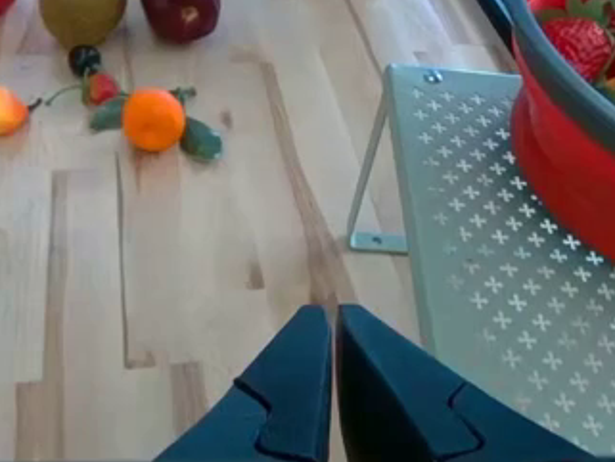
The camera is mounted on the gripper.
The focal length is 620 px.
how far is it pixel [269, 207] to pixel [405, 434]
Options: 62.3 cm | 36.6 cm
36.6 cm
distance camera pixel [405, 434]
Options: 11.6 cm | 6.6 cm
6.6 cm
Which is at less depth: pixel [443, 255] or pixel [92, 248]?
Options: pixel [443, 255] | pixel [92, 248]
pixel [443, 255]
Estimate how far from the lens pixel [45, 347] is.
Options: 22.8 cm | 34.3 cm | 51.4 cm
34.3 cm
